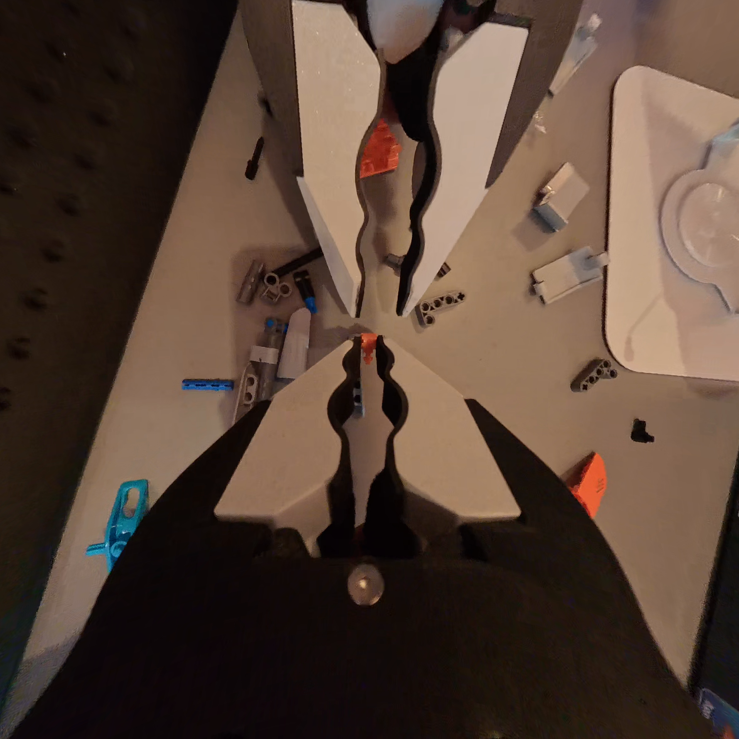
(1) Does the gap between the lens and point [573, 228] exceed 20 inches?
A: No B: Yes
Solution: A: No
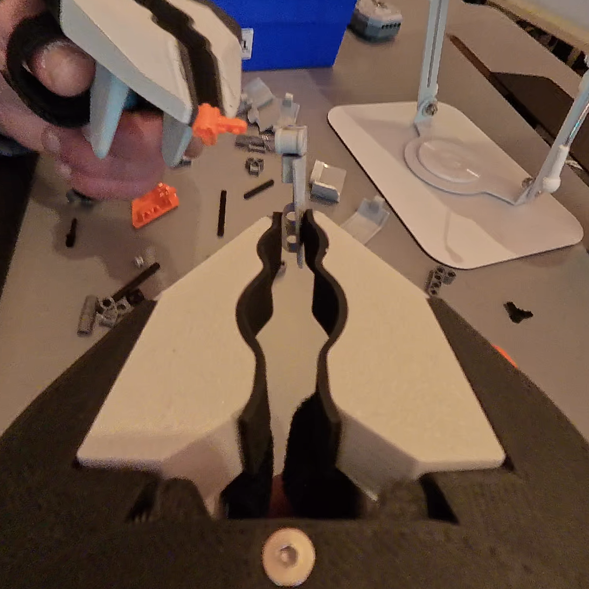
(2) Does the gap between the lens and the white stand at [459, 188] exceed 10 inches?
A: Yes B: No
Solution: A: Yes
